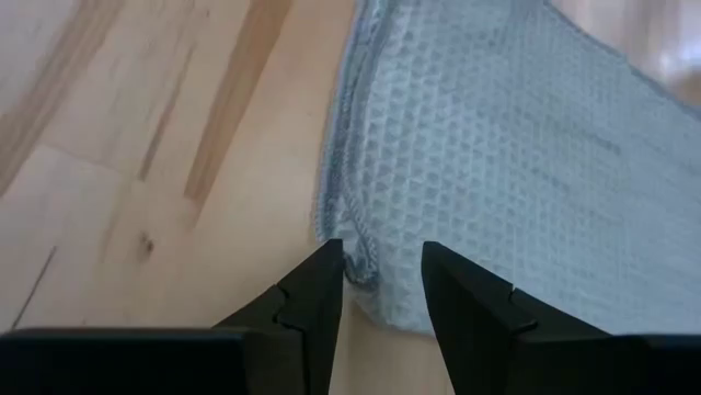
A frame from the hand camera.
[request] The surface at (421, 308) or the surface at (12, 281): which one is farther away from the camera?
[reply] surface at (421, 308)
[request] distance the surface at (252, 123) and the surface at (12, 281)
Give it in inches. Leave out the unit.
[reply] 2.9
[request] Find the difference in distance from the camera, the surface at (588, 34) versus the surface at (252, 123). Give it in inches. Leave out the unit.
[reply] 4.1
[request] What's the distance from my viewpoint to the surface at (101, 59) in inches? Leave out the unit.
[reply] 3.9
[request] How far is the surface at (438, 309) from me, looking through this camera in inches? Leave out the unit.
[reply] 3.6
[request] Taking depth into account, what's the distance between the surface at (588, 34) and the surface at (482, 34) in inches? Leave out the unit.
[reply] 4.0
